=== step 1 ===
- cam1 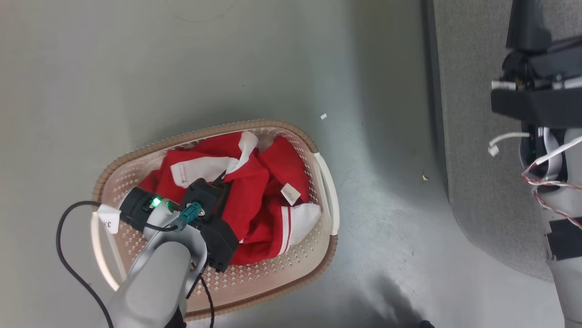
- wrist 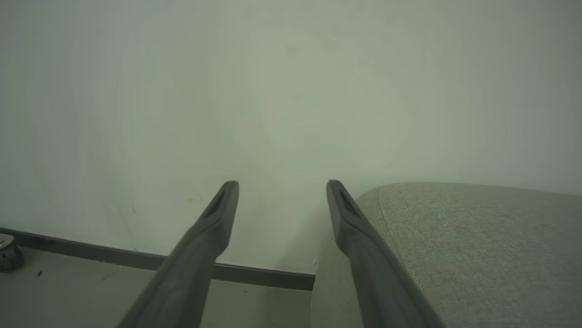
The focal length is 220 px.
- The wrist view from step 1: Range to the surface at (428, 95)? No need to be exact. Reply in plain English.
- The camera sees the surface at (428, 95) at a depth of 28 centimeters.
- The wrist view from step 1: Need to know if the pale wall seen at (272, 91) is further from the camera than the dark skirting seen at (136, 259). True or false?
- false
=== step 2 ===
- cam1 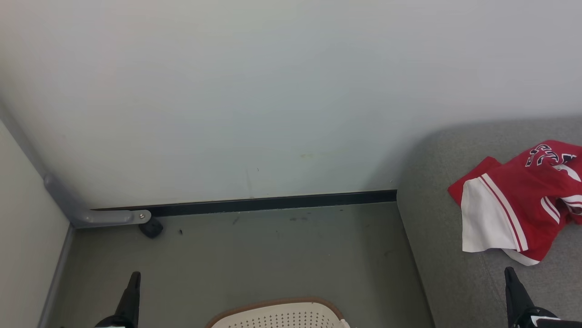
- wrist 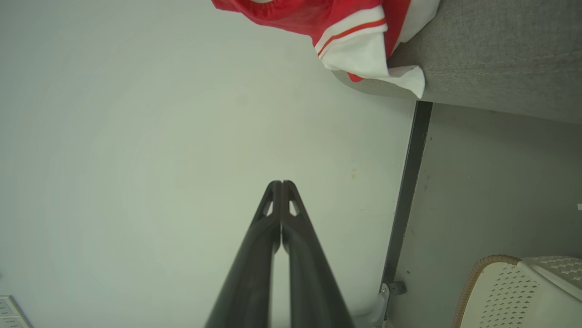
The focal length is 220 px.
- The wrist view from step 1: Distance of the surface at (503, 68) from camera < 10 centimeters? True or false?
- false
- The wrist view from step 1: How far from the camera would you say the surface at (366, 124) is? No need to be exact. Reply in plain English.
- The estimated depth of the surface at (366, 124) from the camera is 30 centimeters.
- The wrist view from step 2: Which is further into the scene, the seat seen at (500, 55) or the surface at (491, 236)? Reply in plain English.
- Of the seat seen at (500, 55) and the surface at (491, 236), the one with the larger depth is the surface at (491, 236).
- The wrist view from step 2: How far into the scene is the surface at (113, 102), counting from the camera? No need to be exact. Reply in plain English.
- The surface at (113, 102) appears at a camera distance of 48 centimeters.
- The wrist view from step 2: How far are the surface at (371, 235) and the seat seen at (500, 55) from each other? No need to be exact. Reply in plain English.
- The seat seen at (500, 55) lies at a distance from the surface at (371, 235) of about 71 centimeters.
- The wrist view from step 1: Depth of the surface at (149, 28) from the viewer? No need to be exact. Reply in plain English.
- The camera depth at the surface at (149, 28) is 27 centimeters.
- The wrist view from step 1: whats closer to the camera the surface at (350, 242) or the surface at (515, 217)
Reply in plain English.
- From the camera's viewpoint, the closer of the surface at (350, 242) and the surface at (515, 217) is the surface at (350, 242).
